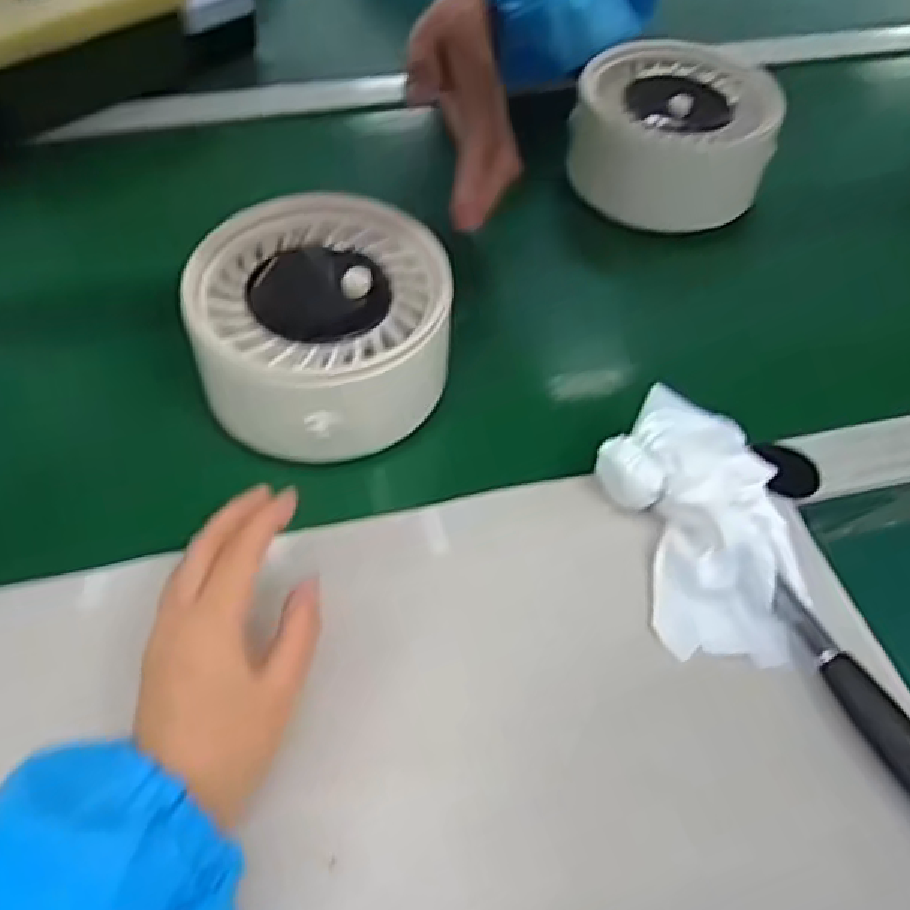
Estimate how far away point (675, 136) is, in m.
0.574
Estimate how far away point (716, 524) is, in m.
0.398
